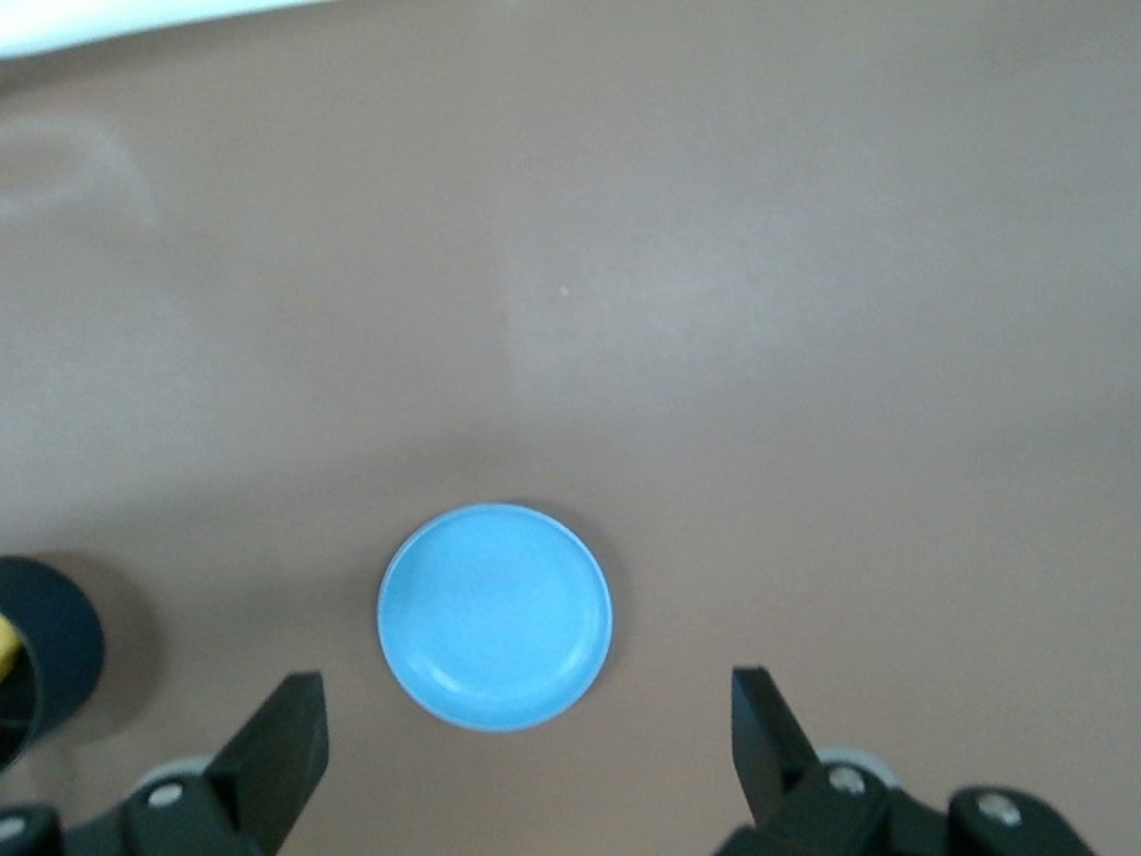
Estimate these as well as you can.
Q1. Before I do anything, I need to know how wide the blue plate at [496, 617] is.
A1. 19.9 centimetres

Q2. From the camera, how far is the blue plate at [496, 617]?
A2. 60.1 centimetres

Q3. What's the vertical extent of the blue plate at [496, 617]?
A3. 1.8 centimetres

